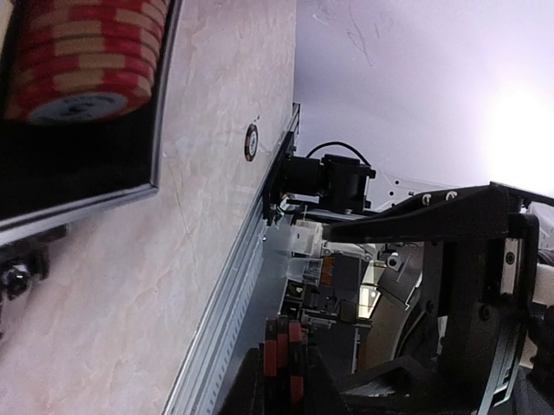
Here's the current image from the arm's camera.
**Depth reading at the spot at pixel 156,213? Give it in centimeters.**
16

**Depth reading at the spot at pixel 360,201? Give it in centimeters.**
47

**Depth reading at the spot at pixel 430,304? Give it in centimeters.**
15

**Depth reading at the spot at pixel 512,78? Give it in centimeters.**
46

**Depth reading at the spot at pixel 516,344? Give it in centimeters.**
10

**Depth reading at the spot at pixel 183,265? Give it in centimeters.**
20

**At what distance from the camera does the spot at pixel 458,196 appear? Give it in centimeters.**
11

